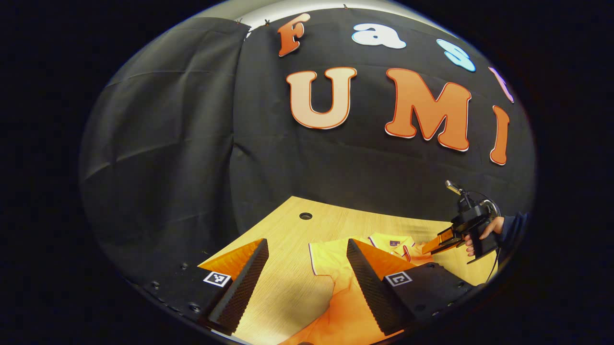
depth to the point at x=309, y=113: 611 millimeters.
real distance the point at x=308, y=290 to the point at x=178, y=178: 692 millimeters.
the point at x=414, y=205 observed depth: 546 millimeters.
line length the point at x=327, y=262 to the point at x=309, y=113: 638 millimeters.
